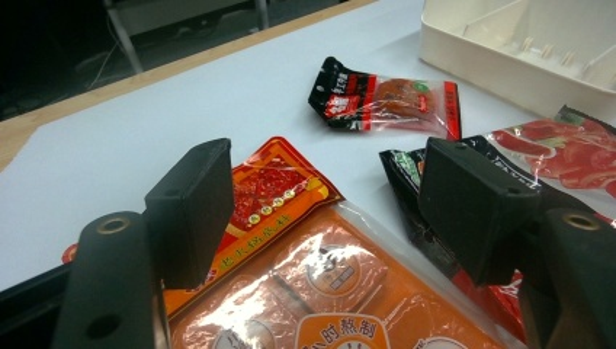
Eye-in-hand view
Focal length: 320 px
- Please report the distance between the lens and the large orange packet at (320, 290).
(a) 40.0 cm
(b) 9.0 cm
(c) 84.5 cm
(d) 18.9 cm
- d
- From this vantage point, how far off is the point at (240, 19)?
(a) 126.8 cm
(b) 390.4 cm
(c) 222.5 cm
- c
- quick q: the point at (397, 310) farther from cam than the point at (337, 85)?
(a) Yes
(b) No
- b
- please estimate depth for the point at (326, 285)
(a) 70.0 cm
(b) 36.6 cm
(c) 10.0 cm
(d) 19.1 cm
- d
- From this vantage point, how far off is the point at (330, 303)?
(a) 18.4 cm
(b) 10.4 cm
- a
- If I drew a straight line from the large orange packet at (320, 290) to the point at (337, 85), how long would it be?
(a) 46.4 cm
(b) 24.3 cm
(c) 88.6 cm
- b
